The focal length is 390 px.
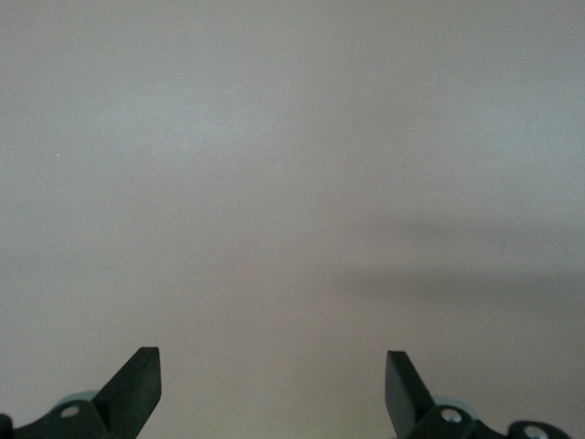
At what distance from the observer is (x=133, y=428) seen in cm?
12.4

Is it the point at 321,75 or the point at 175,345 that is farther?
the point at 175,345

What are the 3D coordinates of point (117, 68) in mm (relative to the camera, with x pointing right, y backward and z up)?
(-265, -587, 228)

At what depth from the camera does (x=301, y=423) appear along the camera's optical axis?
2.137 ft

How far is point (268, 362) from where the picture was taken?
2.098 ft

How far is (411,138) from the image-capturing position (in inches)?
22.84

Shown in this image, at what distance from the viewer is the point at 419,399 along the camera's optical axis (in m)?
0.114

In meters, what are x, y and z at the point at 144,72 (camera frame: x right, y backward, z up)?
(-0.224, -0.586, 0.222)

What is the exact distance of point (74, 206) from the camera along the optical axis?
2.034 ft

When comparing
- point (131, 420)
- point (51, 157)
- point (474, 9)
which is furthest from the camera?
point (51, 157)

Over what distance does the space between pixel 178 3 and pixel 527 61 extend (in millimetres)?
519

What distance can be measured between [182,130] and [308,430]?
1.778 feet

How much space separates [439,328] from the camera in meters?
0.617

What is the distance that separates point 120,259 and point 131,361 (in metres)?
0.541

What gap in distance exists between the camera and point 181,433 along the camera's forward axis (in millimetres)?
666

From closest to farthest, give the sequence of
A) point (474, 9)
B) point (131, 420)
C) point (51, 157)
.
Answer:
1. point (131, 420)
2. point (474, 9)
3. point (51, 157)

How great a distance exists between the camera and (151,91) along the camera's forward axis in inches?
23.19

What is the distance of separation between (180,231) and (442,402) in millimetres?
516

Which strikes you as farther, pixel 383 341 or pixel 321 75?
pixel 383 341

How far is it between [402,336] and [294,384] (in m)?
0.197

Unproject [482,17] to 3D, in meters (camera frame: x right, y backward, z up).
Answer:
(0.274, -0.552, 0.292)

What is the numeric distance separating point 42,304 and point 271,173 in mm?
448

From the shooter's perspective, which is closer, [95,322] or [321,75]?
[321,75]
